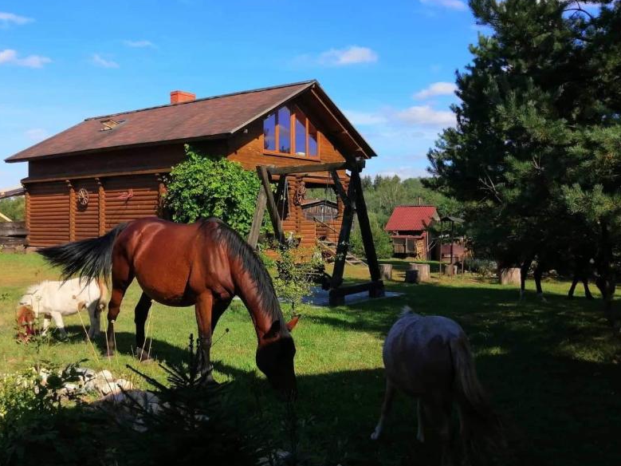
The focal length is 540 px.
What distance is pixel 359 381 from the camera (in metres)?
6.70

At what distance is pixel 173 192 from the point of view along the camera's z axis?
746 inches

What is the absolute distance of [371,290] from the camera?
13.9m

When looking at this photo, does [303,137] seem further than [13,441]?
Yes

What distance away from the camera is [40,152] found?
24.0 meters

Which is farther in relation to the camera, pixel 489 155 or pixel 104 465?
pixel 489 155

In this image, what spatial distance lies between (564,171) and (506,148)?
2.35 metres

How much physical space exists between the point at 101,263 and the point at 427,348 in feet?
15.9

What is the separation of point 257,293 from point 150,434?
3.59 meters

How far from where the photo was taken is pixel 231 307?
39.2 ft

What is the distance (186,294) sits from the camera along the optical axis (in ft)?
21.9

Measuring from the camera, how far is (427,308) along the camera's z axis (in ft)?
41.4

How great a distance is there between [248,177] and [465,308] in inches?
352

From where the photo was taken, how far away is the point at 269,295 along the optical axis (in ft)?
19.5

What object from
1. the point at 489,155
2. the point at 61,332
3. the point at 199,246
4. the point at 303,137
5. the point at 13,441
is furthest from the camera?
the point at 303,137

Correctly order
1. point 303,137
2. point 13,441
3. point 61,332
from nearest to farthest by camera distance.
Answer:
1. point 13,441
2. point 61,332
3. point 303,137

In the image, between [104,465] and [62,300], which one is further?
[62,300]

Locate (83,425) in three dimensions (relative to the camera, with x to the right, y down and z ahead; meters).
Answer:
(-1.81, 1.53, 4.23)

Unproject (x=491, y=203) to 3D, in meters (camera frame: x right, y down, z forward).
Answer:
(3.36, -0.55, 10.36)

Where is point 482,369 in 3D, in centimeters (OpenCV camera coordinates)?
(228, 181, 743)

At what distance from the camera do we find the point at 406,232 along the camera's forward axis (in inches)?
1447

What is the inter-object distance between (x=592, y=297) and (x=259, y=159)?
11.7 m

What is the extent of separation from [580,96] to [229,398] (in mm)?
7200
